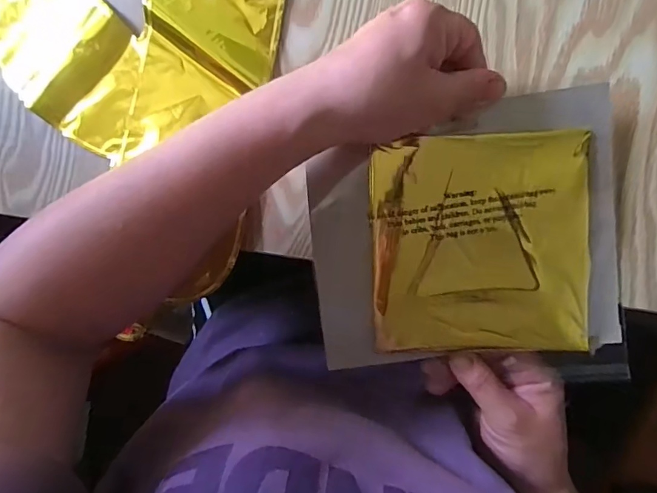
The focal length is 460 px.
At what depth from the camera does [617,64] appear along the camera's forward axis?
302mm

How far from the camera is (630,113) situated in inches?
11.90

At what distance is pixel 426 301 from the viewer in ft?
0.989

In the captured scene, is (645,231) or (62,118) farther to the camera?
(62,118)

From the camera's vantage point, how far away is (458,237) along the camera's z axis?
291 mm

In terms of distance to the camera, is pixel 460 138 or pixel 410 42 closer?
pixel 410 42

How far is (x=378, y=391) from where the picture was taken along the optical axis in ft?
1.171

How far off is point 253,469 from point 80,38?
316 mm

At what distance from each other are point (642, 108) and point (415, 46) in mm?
171

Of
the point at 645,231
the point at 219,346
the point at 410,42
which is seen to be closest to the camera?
the point at 410,42

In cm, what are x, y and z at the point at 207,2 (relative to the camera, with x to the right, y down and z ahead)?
(-8.7, -17.5, 33.0)

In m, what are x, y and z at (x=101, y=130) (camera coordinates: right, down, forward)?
(-0.171, -0.087, 0.344)

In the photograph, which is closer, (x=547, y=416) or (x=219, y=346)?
(x=547, y=416)

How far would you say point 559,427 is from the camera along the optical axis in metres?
0.313

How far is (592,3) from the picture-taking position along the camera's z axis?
0.993ft

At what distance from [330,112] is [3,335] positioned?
0.196 meters

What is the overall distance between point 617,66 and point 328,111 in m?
0.203

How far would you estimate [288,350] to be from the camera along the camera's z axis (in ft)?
1.295

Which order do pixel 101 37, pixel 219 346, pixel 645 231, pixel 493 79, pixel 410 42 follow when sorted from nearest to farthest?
pixel 410 42 < pixel 493 79 < pixel 645 231 < pixel 101 37 < pixel 219 346

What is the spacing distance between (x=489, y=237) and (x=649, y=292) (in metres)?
0.113

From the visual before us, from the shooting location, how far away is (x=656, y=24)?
298 millimetres

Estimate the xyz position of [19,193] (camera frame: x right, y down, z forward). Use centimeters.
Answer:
(-24.8, -4.2, 36.4)

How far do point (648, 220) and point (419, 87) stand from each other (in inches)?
7.08
